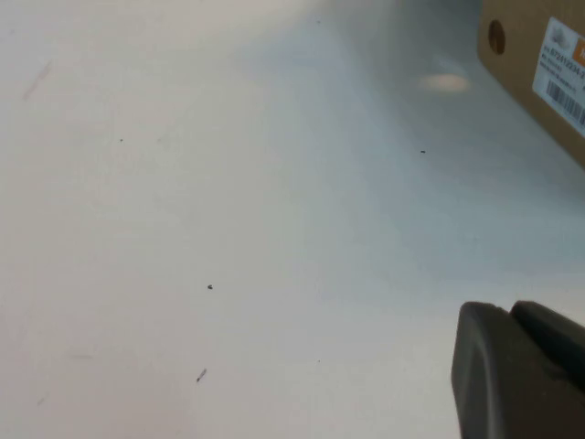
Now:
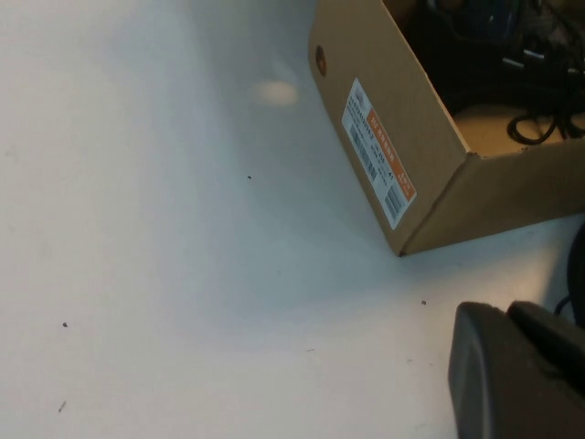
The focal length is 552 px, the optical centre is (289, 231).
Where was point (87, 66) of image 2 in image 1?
[239, 75]
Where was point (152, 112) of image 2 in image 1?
[305, 104]
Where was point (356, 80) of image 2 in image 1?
[552, 19]
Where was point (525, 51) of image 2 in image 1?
out of view
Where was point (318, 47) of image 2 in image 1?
[492, 22]
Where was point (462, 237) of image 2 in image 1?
out of view
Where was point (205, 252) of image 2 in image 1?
[375, 219]
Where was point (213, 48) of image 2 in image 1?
[367, 55]
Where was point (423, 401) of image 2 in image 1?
out of view
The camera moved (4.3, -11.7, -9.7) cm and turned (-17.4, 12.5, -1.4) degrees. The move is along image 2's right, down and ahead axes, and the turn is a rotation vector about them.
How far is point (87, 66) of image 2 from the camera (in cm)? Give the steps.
Same point in image 1: (239, 75)
Lens distortion: small
Corrected for the turn = (239, 75) rotated by (17.4, -12.5, 1.4) degrees = (101, -148)
Shift in y = -148 - 66 = -214 px
Pixels from centre = -148 - 231 = -379 px
Depth = (focal length * move down - pixels from centre * move ahead) / shift = (552 * (-11.7) - (-379) * (-9.7)) / (-214) = (-6458.4 - 3676.3) / (-214) = -10134.7 / (-214) = 47.4 cm
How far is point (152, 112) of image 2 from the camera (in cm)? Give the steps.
Same point in image 1: (305, 104)
Lens distortion: small
Corrected for the turn = (305, 104) rotated by (17.4, -12.5, 1.4) degrees = (182, -98)
Shift in y = -98 - 112 = -210 px
Pixels from centre = -98 - 231 = -329 px
Depth = (focal length * move down - pixels from centre * move ahead) / shift = (552 * (-11.7) - (-329) * (-9.7)) / (-210) = (-6458.4 - 3191.3) / (-210) = -9649.7 / (-210) = 46.0 cm
